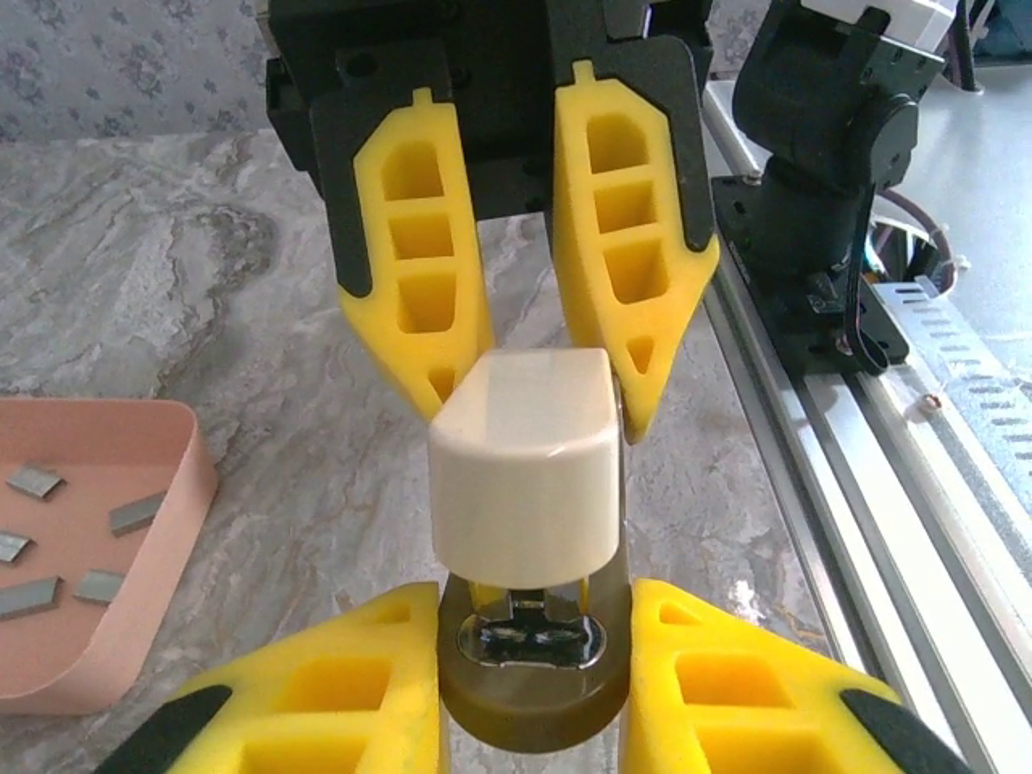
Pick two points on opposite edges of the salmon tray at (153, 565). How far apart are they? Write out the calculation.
Physical size: about 13.3 cm
Opposite edges: (108, 399), (108, 705)
Size in the image = 705 - 399 = 306 px
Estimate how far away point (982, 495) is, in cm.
29.4
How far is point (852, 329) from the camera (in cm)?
34.6
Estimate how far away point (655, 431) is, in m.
0.327
